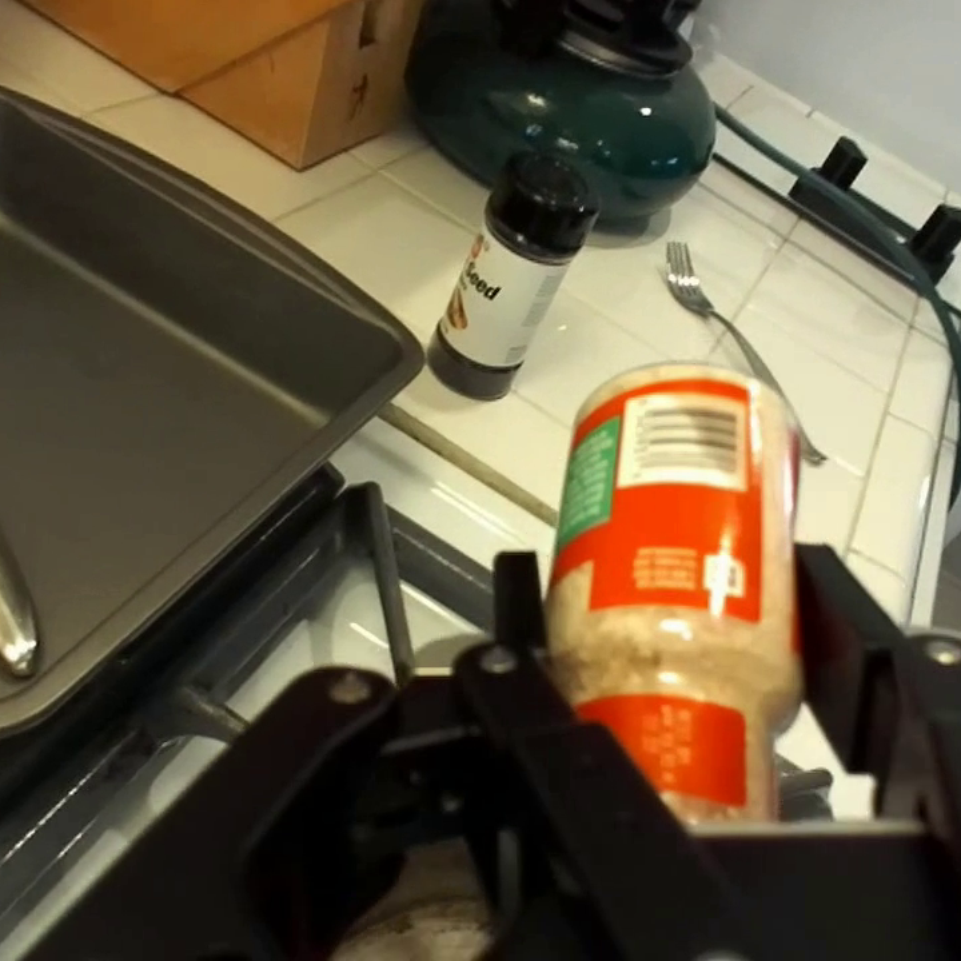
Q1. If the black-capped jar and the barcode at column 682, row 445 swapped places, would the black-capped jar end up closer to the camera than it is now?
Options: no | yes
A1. yes

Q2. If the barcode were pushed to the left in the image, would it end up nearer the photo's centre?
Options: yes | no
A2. yes

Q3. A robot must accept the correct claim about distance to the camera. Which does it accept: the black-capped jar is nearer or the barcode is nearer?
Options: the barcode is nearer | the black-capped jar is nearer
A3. the barcode is nearer

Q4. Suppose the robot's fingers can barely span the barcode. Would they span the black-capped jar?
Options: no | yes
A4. no

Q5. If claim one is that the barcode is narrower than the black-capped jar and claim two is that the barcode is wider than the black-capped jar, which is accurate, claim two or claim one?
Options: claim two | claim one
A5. claim one

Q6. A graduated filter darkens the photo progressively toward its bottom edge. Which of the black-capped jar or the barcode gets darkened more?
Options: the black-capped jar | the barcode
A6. the barcode

